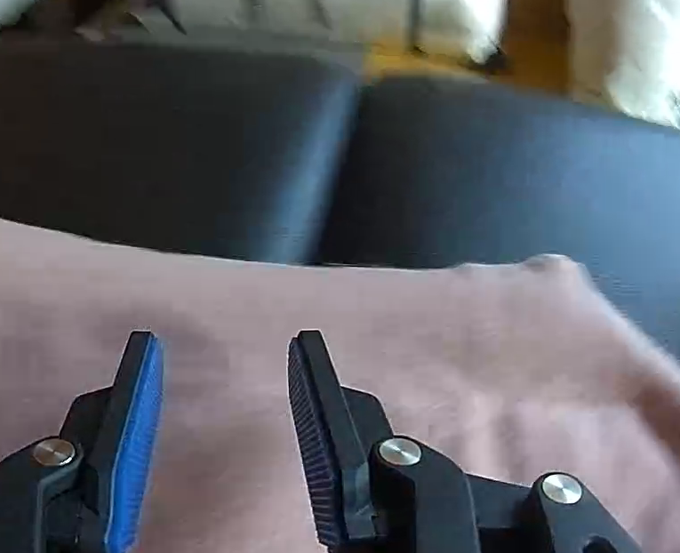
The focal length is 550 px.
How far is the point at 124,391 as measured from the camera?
92mm

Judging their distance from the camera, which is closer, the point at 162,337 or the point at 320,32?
the point at 162,337

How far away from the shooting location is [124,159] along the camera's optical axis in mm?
247

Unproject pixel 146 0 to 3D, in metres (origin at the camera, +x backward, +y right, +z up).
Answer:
(-0.640, -0.254, 0.377)

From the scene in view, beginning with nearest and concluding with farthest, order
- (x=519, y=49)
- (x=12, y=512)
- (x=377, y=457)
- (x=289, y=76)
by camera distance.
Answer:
(x=12, y=512) < (x=377, y=457) < (x=289, y=76) < (x=519, y=49)

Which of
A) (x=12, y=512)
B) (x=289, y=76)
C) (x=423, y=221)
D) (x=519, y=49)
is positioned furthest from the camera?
(x=519, y=49)

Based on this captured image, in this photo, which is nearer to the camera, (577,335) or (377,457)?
(377,457)

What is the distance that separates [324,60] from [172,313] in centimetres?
20.9

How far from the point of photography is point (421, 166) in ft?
0.841

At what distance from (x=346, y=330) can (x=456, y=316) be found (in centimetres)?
3.5

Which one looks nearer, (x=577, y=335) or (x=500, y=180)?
(x=577, y=335)

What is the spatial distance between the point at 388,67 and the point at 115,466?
63.4 centimetres

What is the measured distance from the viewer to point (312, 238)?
23.0cm

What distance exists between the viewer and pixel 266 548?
0.115 metres

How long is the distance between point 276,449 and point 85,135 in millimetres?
207

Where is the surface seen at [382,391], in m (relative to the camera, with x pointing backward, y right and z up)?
(-0.145, 0.012, -0.031)

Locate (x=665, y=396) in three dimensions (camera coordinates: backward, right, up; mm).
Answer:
(-152, 108, -41)

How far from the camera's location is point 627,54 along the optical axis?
1.789 ft

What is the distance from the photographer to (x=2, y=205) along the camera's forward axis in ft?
0.743

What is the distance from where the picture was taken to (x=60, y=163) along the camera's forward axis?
24.3 centimetres

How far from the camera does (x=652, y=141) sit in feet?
0.913

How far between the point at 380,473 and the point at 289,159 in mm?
192

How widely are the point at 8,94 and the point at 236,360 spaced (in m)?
0.258
